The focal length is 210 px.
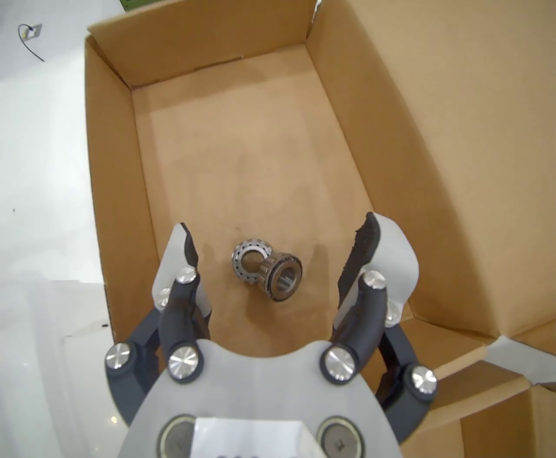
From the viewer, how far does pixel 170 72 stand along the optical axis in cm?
21.0

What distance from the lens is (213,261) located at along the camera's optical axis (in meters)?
0.180

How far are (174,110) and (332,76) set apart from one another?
0.525ft

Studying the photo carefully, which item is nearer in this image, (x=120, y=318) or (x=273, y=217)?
(x=120, y=318)

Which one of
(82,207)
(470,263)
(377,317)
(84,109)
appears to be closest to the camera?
(377,317)

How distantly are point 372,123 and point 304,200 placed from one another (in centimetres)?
8.3

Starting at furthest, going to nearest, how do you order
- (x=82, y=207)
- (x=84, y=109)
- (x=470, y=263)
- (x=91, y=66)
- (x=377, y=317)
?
(x=84, y=109) > (x=82, y=207) > (x=91, y=66) > (x=470, y=263) > (x=377, y=317)

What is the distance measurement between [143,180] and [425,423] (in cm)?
26.8

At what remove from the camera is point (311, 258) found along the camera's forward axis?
0.582ft

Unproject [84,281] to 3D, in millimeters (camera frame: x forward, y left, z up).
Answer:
(183, 169, -56)

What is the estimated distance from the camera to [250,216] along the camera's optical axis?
0.610 feet

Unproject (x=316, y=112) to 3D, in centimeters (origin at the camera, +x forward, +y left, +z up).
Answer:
(20.3, -4.6, 10.7)

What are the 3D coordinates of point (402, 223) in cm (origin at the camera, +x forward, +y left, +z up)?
(15.4, -10.1, -0.2)

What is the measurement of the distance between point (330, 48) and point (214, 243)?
209 millimetres

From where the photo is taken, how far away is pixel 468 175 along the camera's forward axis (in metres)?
0.119

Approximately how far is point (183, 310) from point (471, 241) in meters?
0.156

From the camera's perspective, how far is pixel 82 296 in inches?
7.10

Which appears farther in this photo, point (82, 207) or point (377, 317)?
point (82, 207)

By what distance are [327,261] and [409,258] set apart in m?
0.100

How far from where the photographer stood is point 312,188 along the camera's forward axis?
7.45 inches

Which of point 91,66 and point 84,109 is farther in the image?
point 84,109

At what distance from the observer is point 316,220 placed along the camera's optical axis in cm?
18.4

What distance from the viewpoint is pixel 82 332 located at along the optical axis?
174mm
